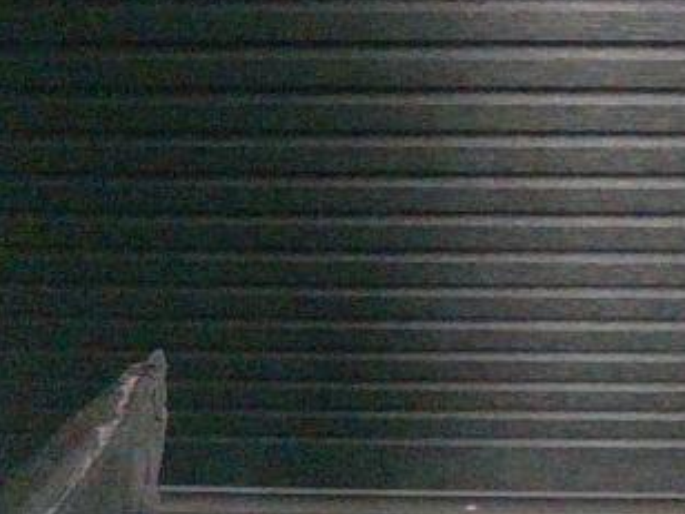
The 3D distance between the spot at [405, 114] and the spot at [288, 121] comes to 0.055 m.
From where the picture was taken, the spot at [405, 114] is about 0.410 m away.
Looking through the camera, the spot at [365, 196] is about 0.438 m away.
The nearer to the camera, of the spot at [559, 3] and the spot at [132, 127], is the spot at [559, 3].
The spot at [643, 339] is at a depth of 0.468 m.
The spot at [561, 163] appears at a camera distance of 0.417 m.
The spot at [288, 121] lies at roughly 0.418 m from the camera.
